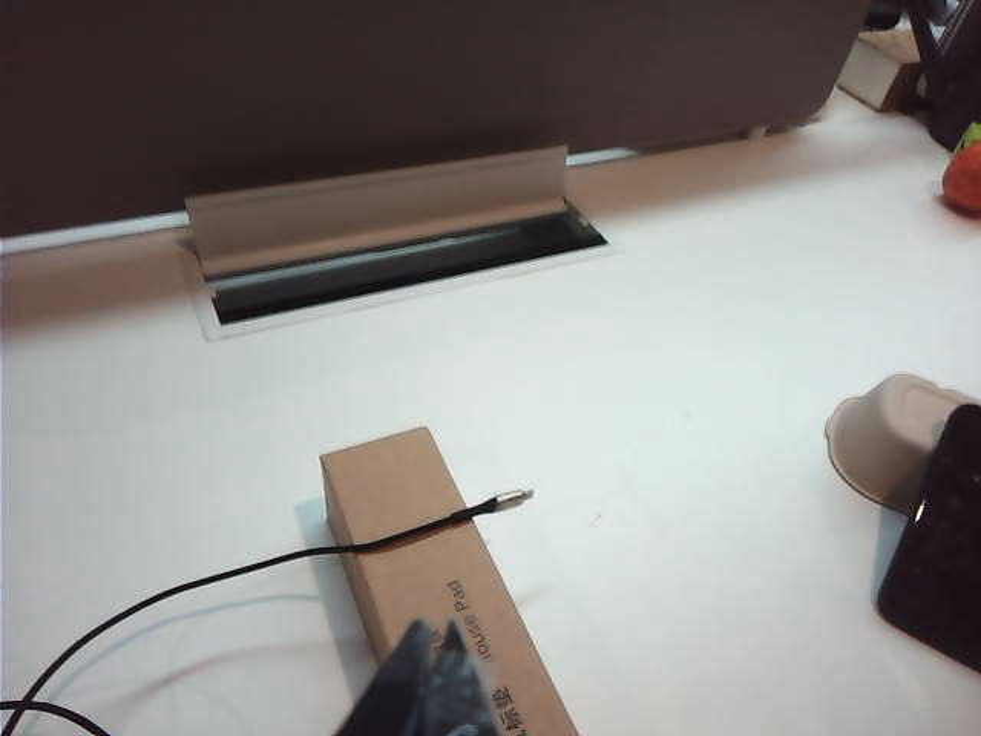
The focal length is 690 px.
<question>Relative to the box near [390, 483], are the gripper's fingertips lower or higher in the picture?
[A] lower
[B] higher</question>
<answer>[A] lower</answer>
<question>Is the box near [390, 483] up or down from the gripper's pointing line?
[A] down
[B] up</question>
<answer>[A] down</answer>
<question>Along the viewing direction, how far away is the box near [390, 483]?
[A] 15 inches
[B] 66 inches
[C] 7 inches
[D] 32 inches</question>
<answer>[A] 15 inches</answer>
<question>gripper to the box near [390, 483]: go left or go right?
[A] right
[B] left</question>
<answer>[B] left</answer>
